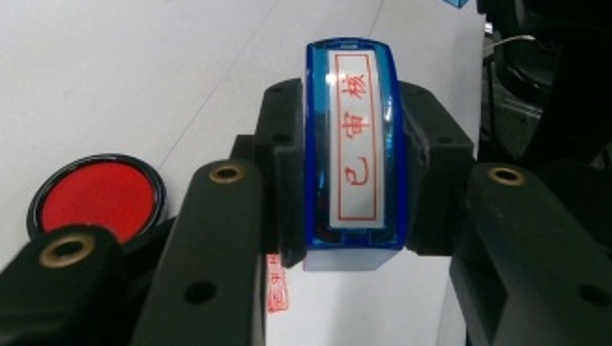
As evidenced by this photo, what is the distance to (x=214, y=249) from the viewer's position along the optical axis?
61mm

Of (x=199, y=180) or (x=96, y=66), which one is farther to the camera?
(x=96, y=66)

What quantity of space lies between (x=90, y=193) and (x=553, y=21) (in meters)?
0.325

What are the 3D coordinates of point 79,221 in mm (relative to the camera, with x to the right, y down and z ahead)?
(-118, 25, 215)

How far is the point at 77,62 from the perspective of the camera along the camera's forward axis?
296mm

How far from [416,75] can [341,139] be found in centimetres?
27.0

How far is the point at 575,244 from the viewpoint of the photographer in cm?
6.1

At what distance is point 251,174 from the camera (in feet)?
0.261

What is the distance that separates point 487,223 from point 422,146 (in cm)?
2.3

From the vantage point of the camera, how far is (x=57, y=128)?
0.857 ft

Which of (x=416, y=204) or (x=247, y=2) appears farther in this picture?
(x=247, y=2)

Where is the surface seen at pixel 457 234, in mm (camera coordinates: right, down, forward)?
(32, 13, 85)

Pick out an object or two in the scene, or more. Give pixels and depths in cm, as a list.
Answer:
- blue stamp [352, 148]: 9.4 cm

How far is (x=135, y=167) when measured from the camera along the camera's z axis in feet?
0.781

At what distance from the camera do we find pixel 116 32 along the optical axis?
1.051 feet

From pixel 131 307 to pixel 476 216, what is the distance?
0.062m

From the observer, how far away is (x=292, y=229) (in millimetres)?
93

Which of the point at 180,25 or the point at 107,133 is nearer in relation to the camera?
the point at 107,133
